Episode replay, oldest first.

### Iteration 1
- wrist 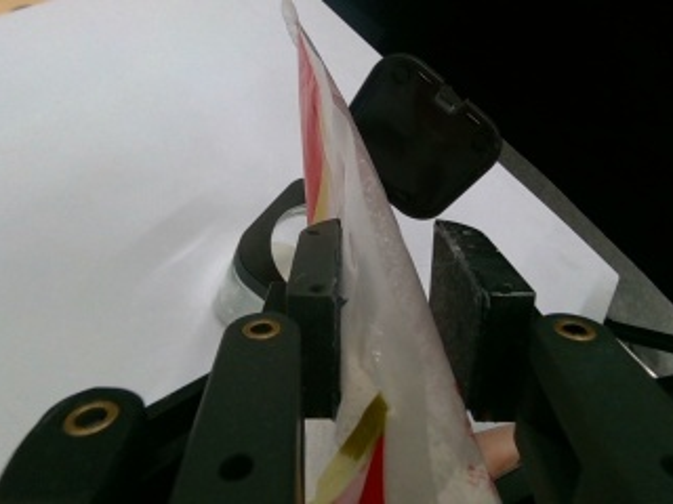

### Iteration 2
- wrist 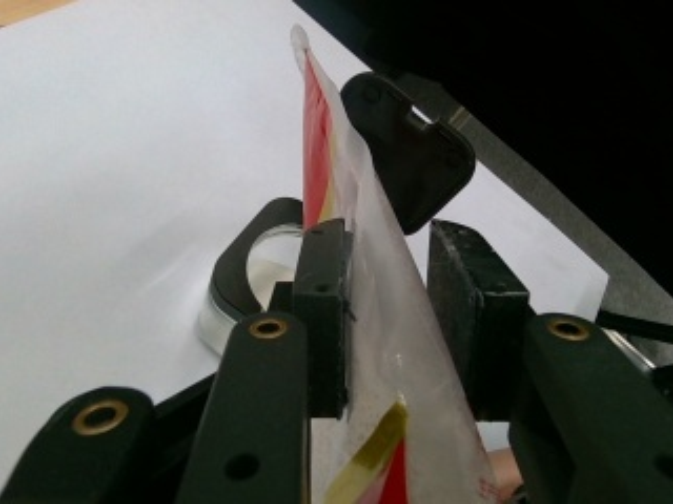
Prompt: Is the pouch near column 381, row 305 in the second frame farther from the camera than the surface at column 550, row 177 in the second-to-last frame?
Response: no

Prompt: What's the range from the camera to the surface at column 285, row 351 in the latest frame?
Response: about 69 mm

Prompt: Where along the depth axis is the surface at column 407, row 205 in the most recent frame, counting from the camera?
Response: about 232 mm

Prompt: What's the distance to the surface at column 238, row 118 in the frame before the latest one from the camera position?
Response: about 355 mm

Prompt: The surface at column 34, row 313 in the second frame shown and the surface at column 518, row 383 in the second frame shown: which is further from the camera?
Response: the surface at column 34, row 313 in the second frame shown

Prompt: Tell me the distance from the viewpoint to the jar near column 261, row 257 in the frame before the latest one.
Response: about 222 mm

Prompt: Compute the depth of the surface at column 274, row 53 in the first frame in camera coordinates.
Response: about 399 mm

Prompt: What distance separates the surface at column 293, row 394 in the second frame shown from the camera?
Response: about 61 mm

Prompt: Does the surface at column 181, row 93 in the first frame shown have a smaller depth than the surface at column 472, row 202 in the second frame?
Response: yes

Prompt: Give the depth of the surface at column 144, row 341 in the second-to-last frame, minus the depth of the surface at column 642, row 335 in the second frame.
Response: -1019 mm

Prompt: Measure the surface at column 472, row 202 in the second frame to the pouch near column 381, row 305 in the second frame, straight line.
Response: about 359 mm

